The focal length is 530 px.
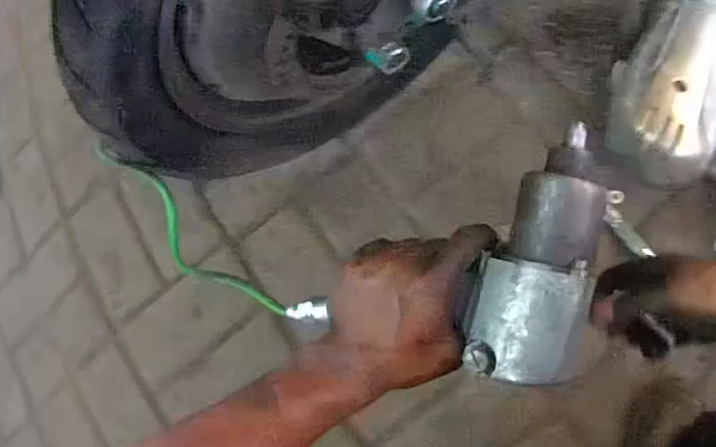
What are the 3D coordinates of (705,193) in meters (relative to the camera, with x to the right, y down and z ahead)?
(0.466, -0.046, 0.604)

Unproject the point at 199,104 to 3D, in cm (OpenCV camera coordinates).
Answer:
(-14.5, -10.5, 45.1)

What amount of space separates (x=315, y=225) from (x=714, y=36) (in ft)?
2.134

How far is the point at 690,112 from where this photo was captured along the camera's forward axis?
0.582 meters

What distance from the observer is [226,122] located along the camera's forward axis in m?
0.490

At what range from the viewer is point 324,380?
33.2 centimetres

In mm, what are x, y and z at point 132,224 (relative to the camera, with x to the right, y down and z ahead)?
(-337, -2, 732)

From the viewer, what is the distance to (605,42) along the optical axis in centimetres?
69.8

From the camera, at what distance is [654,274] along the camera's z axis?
362 millimetres

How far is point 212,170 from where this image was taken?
550 mm

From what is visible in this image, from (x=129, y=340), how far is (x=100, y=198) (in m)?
0.228

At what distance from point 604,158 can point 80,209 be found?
0.785m

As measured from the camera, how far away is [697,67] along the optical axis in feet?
1.976

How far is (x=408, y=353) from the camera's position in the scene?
1.094 feet

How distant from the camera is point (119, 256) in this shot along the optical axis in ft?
2.381
